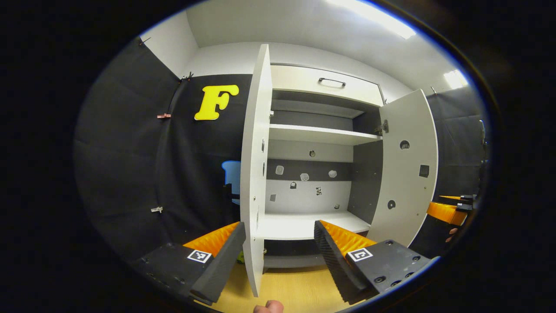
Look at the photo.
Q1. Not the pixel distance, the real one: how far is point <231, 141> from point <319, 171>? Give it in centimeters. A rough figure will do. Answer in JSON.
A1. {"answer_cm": 10}

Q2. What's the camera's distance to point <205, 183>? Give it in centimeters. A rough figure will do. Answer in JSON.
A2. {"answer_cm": 15}

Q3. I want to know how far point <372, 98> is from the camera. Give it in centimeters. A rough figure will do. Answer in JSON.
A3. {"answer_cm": 8}

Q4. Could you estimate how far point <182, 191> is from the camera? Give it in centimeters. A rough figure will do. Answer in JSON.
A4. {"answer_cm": 14}

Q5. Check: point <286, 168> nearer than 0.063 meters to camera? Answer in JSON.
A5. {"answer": false}

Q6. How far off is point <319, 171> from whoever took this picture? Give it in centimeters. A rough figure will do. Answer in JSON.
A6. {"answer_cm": 14}

